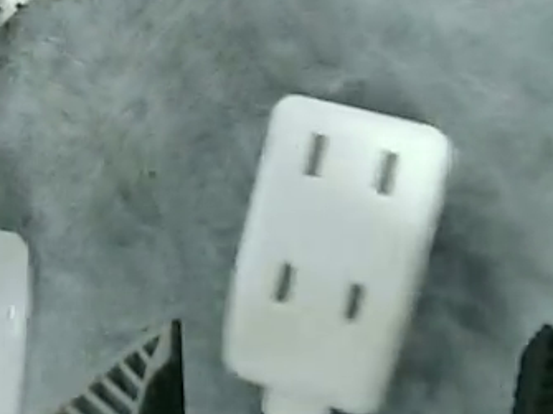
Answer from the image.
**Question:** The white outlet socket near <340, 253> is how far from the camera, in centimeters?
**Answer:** 13.2 centimetres, roughly.

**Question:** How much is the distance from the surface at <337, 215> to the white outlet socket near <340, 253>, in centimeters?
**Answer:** About 0.7 centimetres apart.

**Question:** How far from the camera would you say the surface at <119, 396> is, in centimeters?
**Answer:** 10.3 centimetres.

